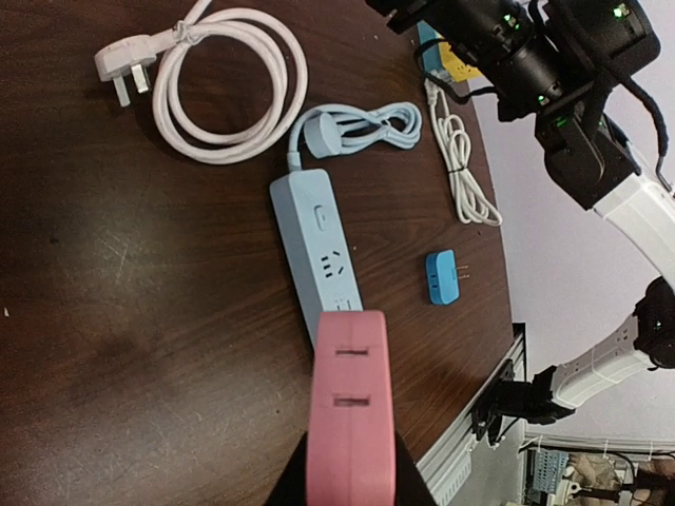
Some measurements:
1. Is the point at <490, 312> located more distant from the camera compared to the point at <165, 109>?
Yes
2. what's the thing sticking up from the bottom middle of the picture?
a pink gripper finger or pad
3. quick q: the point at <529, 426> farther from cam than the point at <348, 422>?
Yes
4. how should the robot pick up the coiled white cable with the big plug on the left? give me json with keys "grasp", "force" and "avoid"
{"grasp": "close around the bundled coil so the loops stay together", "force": "gentle but firm", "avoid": "pulling on the plug prongs or kinking the cord"}
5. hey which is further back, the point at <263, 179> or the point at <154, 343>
The point at <263, 179>, it's more distant.
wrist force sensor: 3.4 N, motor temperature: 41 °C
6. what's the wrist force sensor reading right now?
3.4 N
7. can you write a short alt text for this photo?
robot wrist view of cables and plugs on a dark wooden table
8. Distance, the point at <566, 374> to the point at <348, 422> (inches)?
It comes to 20.3 inches.
